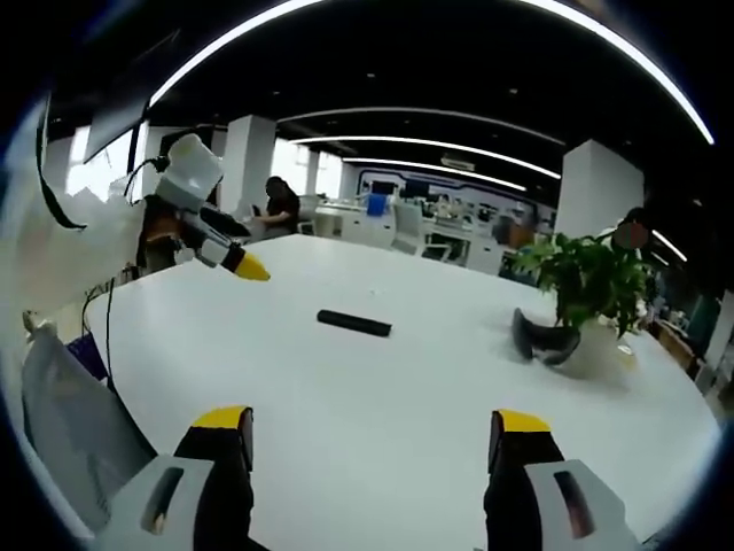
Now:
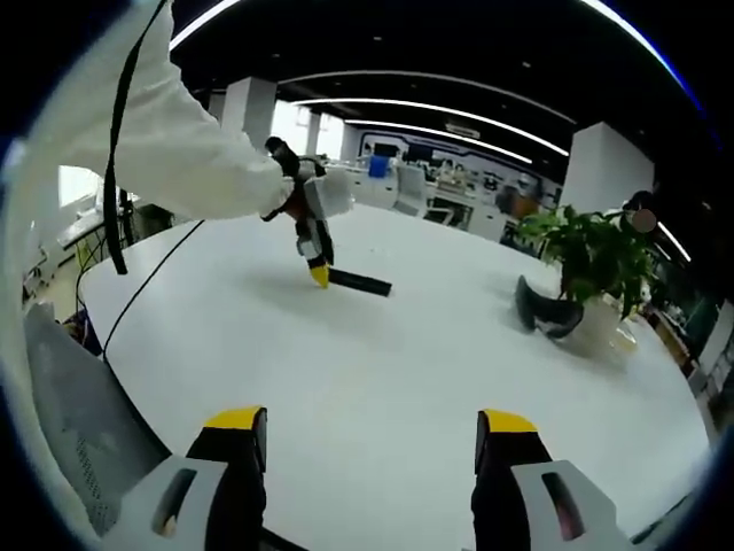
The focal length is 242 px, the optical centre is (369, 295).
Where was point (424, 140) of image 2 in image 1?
[421, 176]
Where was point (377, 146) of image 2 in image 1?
[375, 184]
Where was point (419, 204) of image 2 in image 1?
[417, 242]
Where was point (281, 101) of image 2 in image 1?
[281, 139]
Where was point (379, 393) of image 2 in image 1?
[379, 428]
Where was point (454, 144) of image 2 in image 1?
[450, 177]
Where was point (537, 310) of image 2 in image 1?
[534, 339]
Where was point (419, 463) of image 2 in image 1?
[419, 491]
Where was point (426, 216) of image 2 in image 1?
[424, 253]
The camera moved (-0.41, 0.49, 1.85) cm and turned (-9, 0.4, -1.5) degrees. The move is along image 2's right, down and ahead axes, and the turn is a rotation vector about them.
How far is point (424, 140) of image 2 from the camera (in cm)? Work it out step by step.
Same point in image 1: (421, 176)
Lens distortion: too large to triangulate
Depth ≈ 433.2 cm
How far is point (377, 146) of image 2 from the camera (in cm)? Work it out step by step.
Same point in image 1: (375, 184)
Lens distortion: too large to triangulate
Depth ≈ 438.4 cm
